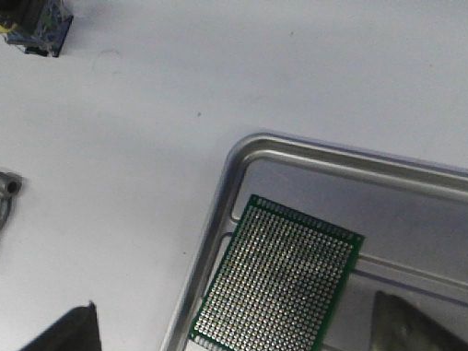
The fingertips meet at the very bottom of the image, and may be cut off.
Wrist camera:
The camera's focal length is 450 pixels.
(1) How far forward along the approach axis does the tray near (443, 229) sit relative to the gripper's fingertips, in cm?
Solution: Estimated 9.5 centimeters.
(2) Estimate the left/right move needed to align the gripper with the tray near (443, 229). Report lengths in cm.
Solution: For the tray near (443, 229): 9.5 centimeters right.
